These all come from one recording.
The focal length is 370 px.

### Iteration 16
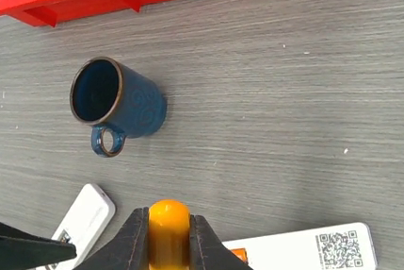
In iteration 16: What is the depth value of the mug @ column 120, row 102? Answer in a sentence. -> From the lens, the mug @ column 120, row 102 is about 316mm away.

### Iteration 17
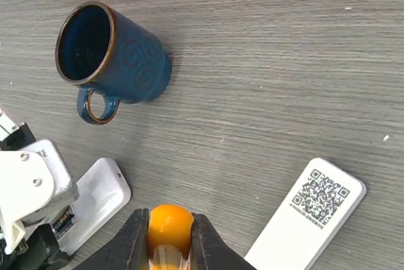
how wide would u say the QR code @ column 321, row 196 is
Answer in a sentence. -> In reality, the QR code @ column 321, row 196 is 25mm wide.

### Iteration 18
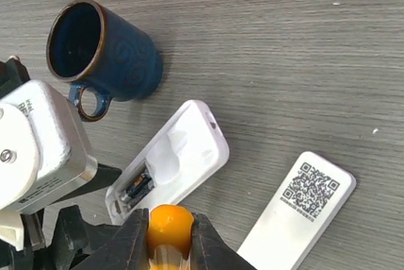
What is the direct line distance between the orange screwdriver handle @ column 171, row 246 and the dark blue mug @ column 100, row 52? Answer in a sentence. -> From the orange screwdriver handle @ column 171, row 246 to the dark blue mug @ column 100, row 52 it is 177mm.
